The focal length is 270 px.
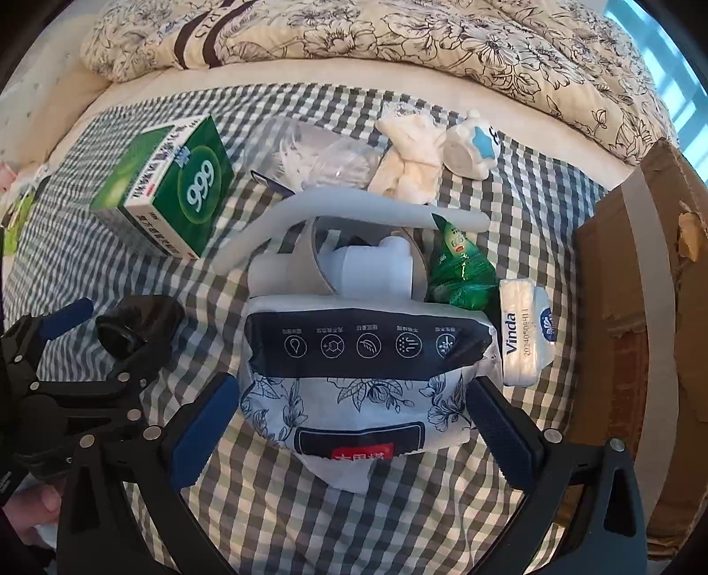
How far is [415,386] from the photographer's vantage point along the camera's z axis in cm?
10.1

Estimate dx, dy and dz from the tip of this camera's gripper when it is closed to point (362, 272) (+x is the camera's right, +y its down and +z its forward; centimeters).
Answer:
(0.4, -4.9, 1.2)

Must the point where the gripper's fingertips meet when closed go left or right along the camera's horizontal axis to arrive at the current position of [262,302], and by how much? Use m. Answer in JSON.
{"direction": "left", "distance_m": 0.041}

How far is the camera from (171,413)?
0.152m

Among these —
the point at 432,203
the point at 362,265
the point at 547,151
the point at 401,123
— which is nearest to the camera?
the point at 362,265

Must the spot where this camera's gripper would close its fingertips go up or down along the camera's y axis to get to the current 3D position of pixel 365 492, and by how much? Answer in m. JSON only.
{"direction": "down", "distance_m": 0.090}

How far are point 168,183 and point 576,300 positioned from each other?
0.324m

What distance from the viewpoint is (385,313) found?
10.7cm

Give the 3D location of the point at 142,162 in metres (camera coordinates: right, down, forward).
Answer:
(-0.147, -0.094, 0.130)

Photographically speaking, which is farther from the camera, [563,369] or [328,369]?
[563,369]

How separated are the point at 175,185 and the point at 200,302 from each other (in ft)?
0.278

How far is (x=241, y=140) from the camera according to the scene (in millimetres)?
231

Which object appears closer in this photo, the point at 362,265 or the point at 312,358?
the point at 312,358

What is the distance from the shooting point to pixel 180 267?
7.36 inches

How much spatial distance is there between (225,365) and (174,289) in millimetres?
75

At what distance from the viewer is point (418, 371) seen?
10.2 cm

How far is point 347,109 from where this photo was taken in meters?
0.243

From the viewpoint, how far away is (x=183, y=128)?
0.141 m

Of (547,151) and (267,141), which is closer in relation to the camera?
(267,141)

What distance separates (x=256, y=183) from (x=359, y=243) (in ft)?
0.359

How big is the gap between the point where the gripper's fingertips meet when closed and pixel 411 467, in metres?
0.084

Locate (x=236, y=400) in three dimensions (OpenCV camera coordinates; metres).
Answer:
(-0.047, 0.042, 0.098)

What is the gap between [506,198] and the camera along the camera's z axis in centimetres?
19.7

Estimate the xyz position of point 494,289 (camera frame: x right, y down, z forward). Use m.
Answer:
(0.073, -0.004, 0.129)

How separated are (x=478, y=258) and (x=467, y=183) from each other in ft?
0.361

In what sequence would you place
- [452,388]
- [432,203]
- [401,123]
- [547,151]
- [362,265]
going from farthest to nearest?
[547,151] > [432,203] > [401,123] > [362,265] > [452,388]

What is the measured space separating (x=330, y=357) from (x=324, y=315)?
0.017m
